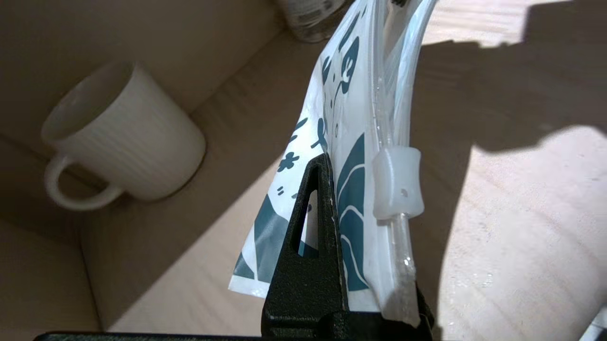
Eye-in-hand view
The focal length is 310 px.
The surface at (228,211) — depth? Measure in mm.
Its depth is about 252 mm.

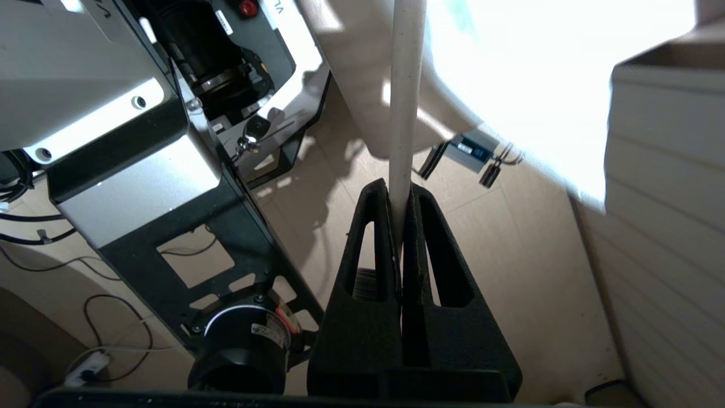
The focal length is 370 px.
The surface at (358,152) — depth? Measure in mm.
Its depth is about 1044 mm.

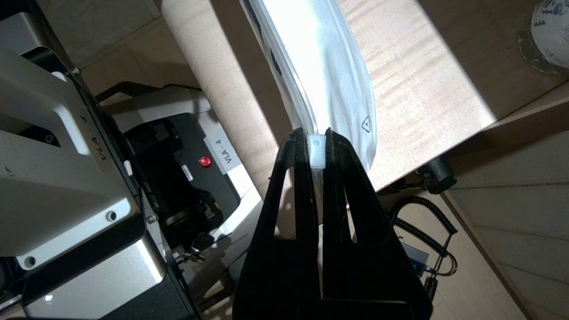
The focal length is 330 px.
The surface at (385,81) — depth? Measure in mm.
Its depth is about 292 mm.

